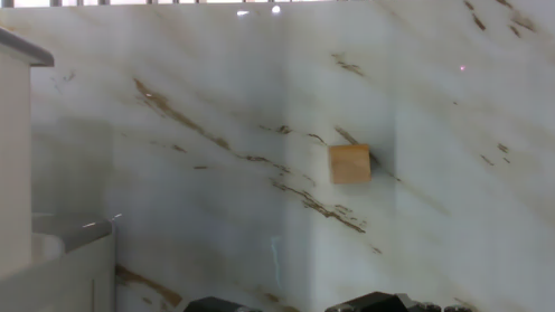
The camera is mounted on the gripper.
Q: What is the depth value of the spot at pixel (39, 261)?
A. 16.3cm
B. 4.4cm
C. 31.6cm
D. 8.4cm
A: C
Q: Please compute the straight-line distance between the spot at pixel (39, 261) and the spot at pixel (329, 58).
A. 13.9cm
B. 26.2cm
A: B
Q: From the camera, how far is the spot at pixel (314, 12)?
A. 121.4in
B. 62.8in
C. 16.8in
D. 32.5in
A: C
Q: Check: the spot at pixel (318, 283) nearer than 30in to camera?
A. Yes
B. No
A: A
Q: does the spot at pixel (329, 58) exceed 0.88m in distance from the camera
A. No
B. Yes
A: A
